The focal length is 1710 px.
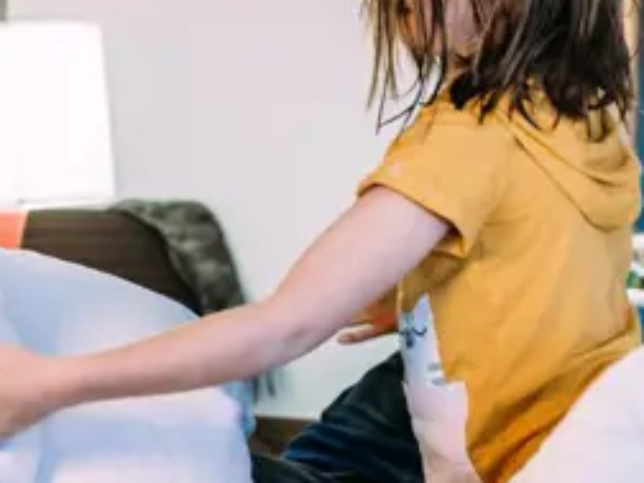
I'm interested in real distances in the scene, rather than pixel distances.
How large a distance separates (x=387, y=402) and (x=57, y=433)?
2.30 feet

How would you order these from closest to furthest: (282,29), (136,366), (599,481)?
1. (599,481)
2. (136,366)
3. (282,29)

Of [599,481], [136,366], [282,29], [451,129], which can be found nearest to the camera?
[599,481]

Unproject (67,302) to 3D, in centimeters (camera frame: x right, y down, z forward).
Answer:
(-22, 5, 144)

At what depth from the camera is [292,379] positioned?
389 cm

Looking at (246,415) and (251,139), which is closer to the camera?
(246,415)

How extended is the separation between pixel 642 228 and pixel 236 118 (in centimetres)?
178

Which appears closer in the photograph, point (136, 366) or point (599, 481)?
point (599, 481)

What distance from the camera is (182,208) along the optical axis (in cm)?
355

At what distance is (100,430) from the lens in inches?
51.5

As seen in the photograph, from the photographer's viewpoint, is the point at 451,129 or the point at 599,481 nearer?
the point at 599,481

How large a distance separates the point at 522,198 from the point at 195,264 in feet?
6.41

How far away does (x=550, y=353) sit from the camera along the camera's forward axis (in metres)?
1.49

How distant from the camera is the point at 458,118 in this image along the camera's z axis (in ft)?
4.76

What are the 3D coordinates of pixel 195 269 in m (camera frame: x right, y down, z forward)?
(-0.25, 0.06, 3.36)

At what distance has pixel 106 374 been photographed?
120 centimetres

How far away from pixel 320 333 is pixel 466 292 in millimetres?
223

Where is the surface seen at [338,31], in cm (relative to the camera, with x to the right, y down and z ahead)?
(4, -47, 390)

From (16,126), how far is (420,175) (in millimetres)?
1516

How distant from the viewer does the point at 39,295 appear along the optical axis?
1.42 metres

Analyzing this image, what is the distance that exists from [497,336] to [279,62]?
8.15 ft

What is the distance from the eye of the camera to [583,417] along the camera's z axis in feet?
3.44

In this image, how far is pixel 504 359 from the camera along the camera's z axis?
149 cm
